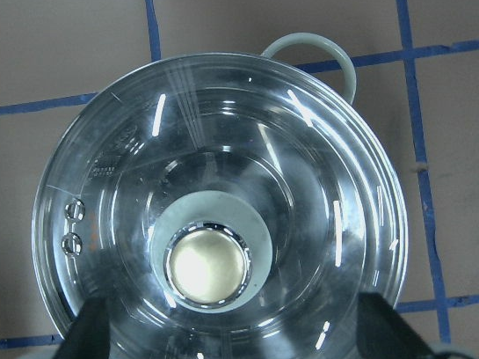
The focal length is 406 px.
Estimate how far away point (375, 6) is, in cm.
39.0
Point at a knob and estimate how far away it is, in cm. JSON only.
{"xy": [209, 268], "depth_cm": 20.0}
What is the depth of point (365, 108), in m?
0.389
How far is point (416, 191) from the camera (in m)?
0.384
